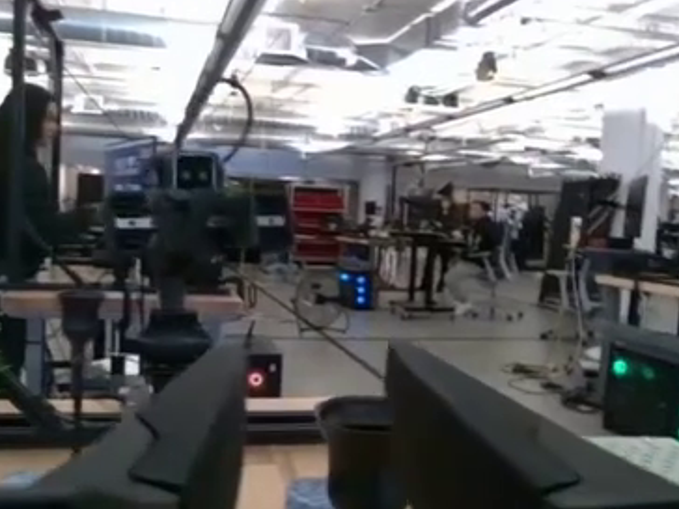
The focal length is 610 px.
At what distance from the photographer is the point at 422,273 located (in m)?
6.159

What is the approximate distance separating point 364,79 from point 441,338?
234.8 cm

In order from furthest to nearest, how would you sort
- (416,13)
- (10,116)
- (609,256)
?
(416,13)
(609,256)
(10,116)

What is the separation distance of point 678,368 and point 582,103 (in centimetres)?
289.2

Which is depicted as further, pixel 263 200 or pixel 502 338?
pixel 502 338

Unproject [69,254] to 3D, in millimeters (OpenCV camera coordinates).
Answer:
(-1051, -1, 2252)

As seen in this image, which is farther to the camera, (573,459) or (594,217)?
(594,217)

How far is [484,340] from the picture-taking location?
17.853 feet

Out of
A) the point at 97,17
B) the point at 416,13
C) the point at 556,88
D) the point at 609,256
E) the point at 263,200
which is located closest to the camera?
the point at 263,200

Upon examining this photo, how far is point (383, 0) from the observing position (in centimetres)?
465.9

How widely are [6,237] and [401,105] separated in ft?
13.320

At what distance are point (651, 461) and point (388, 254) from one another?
5836mm

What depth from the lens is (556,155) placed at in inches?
228.67

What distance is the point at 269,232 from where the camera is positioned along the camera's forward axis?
0.602 metres

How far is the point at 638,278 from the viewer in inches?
148.40

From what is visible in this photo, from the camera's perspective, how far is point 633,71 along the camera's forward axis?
5.035m

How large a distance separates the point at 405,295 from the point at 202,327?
5.599 meters

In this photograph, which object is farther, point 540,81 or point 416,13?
point 540,81

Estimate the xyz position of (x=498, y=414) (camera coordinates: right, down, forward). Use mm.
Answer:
(20, 20, 78)

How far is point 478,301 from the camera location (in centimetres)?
620.4

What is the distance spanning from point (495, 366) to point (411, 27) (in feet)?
9.089

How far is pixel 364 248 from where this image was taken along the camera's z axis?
612.6 cm

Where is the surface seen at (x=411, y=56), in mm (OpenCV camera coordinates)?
(590, -1675, 5257)
